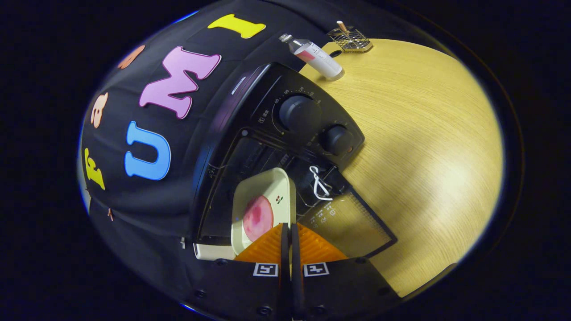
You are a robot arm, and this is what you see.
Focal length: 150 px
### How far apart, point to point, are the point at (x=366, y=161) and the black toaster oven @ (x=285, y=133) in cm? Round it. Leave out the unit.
15

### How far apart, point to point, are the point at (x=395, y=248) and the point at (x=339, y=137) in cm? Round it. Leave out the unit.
20

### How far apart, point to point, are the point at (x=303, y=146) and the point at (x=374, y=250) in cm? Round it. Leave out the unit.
20

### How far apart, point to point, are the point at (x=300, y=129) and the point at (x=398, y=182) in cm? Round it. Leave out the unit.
16

